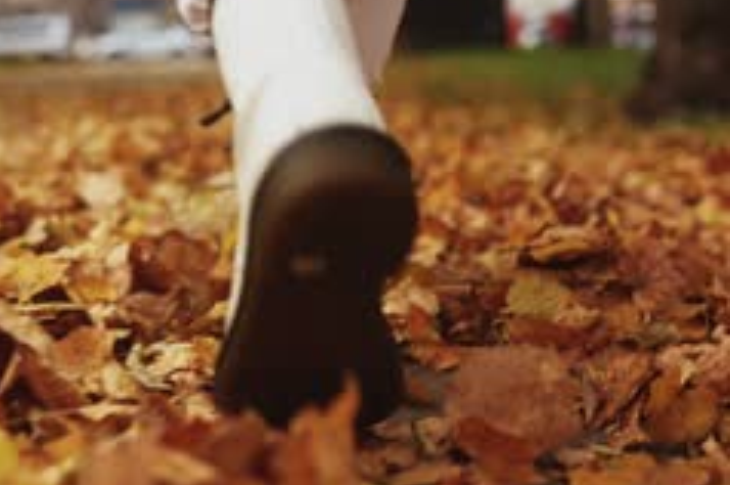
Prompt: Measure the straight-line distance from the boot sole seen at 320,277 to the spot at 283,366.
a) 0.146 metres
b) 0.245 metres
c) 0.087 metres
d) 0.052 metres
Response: c)

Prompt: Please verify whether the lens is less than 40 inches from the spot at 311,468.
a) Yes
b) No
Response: b)

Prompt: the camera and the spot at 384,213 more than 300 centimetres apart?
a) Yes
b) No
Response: b)

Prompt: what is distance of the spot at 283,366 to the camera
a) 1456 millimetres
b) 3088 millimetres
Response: a)

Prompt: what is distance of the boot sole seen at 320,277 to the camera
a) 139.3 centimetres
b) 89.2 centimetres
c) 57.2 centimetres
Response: a)

